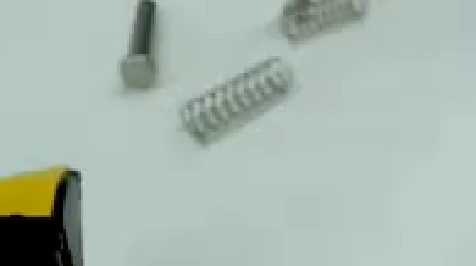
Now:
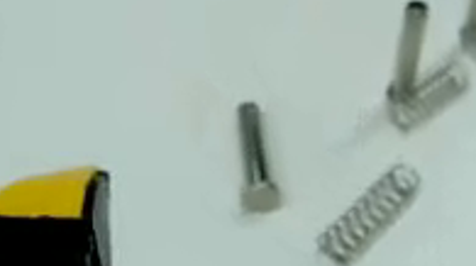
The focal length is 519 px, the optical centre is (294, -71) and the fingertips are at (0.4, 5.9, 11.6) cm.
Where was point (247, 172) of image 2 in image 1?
[130, 49]
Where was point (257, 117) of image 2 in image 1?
[152, 12]
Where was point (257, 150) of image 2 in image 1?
[144, 34]
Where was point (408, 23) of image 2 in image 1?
out of view
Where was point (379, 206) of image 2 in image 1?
[248, 94]
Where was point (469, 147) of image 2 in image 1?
[358, 64]
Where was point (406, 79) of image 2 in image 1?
out of view
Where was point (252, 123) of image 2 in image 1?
[146, 14]
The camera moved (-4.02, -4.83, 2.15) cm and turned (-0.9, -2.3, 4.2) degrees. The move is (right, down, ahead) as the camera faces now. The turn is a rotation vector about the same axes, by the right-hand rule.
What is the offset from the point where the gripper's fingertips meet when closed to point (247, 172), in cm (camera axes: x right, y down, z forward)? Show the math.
Match in image 1: (130, 49)
Lens distortion: too large to triangulate
Depth by eye ≈ 20.3 cm
Right of the camera ≈ -2.0 cm
Down from the camera ≈ 10.3 cm
From the fingertips = (right, down, depth) − fingertips = (-2.0, 10.3, 20.3) − (0.4, 5.9, 11.6) = (-2.4, 4.4, 8.7) cm
If I closed now, would that point be between the fingertips? no
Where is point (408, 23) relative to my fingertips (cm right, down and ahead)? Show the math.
Match in image 1: out of view, so can't triangulate
Depth by eye ≈ 24.0 cm
Right of the camera = (x − centre x) × depth ÷ focal length = (408 − 294) × 24.0 ÷ 519 = 5.3 cm
Down from the camera = (y − centre y) × depth ÷ focal length = (23 − (-71)) × 24.0 ÷ 519 = 4.3 cm
From the fingertips = (right, down, depth) − fingertips = (5.3, 4.3, 24.0) − (0.4, 5.9, 11.6) = (4.9, -1.6, 12.4) cm
If I closed now, would that point be between the fingertips? no
